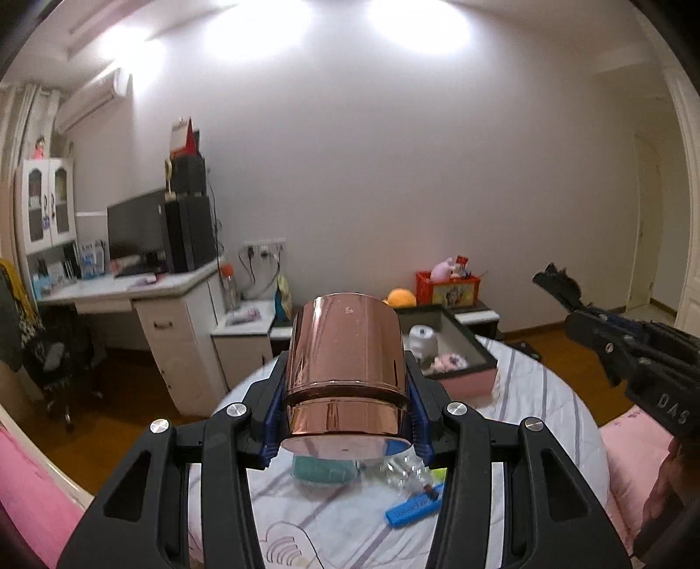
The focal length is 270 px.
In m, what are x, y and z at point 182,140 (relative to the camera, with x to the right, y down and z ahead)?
(-0.792, -0.729, 1.012)

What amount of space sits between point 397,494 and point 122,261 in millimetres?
1964

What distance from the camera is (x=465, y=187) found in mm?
1395

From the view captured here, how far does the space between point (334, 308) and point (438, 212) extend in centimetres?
151.1

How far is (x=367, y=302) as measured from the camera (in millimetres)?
100

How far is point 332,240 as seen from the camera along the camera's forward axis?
4.783 feet

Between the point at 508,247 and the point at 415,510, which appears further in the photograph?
the point at 508,247

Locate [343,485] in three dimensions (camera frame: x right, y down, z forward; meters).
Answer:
(0.000, 0.206, 0.227)

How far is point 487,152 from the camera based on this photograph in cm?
133.1

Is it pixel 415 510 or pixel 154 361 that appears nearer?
pixel 415 510

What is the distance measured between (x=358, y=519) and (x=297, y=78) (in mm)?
1728

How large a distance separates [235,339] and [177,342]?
0.281 metres

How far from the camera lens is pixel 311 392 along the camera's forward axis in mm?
78

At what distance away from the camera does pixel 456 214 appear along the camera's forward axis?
4.734ft

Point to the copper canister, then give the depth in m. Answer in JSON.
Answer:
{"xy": [346, 371], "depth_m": 0.079}

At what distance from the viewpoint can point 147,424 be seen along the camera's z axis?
103.3 centimetres

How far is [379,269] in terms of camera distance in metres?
1.521

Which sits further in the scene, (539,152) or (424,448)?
(539,152)
